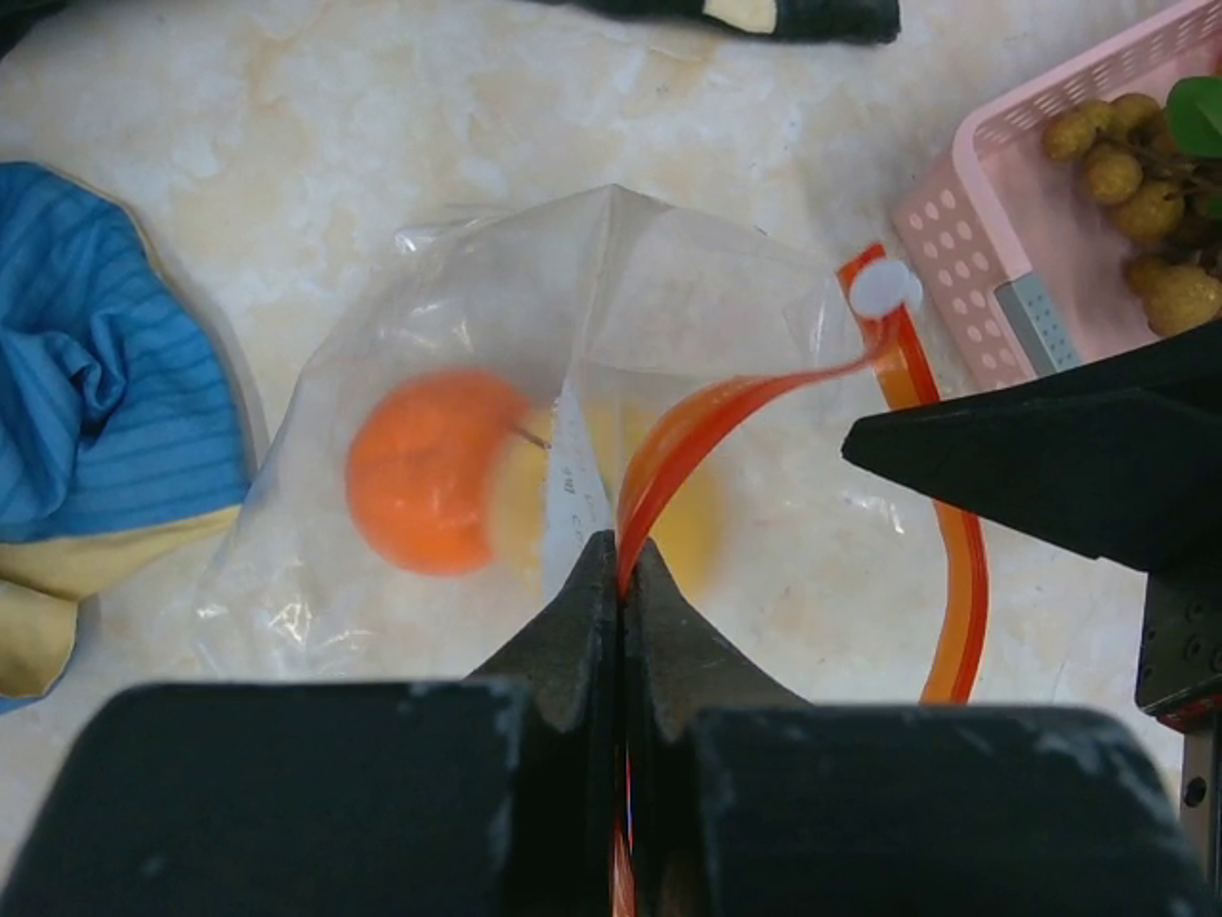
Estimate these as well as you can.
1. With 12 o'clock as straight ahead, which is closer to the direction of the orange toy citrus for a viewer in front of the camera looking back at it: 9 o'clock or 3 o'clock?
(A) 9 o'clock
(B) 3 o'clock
(B)
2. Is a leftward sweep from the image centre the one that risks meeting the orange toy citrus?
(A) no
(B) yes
(B)
